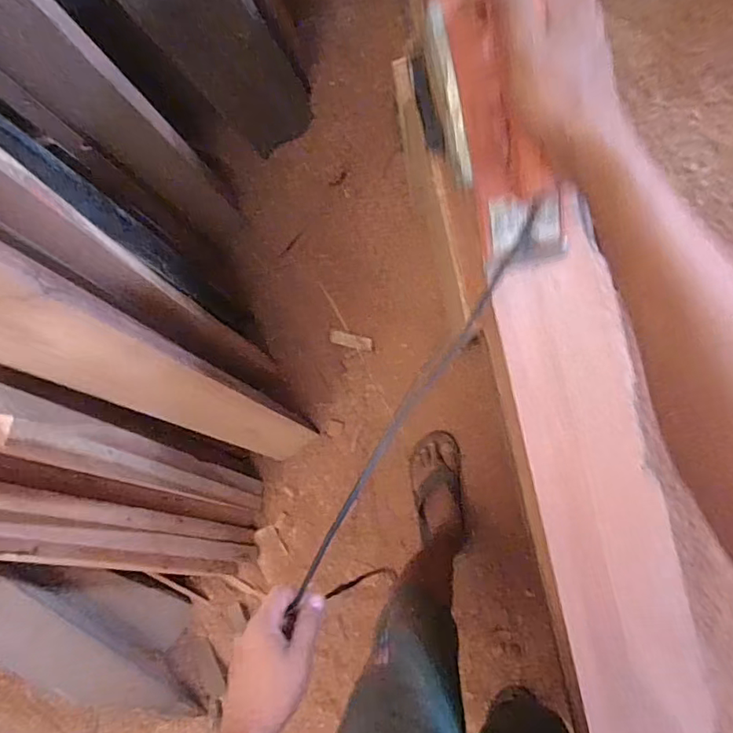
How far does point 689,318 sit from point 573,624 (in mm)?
309

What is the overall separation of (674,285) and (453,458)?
951 mm

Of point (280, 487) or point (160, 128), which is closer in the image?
point (160, 128)

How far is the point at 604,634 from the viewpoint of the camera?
0.46m

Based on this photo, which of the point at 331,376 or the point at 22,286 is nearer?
the point at 22,286

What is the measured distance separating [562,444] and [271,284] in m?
0.85

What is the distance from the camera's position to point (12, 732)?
1497 mm

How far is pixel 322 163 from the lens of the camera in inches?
42.58

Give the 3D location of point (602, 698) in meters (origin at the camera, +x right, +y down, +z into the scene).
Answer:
(0.199, 0.280, 0.454)

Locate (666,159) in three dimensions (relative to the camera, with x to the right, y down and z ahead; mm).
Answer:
(361, -249, 645)

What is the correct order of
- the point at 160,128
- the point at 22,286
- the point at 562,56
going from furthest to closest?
the point at 160,128, the point at 22,286, the point at 562,56

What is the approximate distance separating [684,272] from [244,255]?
0.99 meters

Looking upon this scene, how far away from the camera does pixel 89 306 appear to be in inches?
24.70

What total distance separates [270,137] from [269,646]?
3.059 feet

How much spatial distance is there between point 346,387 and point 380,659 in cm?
64.5

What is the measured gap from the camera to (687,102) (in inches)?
26.57

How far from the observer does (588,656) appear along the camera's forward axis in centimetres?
45.9

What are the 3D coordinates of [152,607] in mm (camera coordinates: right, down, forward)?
(-477, 538, 1200)

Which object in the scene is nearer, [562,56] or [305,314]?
[562,56]

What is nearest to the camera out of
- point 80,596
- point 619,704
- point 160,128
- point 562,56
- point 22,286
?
point 562,56

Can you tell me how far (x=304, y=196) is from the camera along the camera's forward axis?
112.6 centimetres

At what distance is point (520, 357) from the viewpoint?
0.47 metres

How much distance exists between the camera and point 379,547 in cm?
125.5
